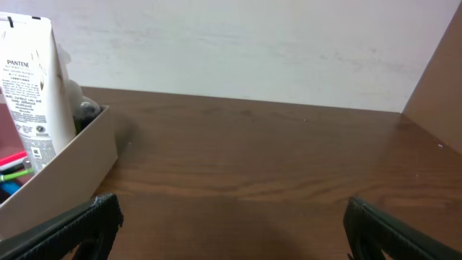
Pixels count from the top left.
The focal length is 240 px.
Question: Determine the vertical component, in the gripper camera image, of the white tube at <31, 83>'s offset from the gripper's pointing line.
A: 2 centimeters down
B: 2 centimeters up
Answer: B

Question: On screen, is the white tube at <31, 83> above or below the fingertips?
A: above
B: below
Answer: A

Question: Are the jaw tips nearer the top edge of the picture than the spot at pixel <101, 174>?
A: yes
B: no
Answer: B

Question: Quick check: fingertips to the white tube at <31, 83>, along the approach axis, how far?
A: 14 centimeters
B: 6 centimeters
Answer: A

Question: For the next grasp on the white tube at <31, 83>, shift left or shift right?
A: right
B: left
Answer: B

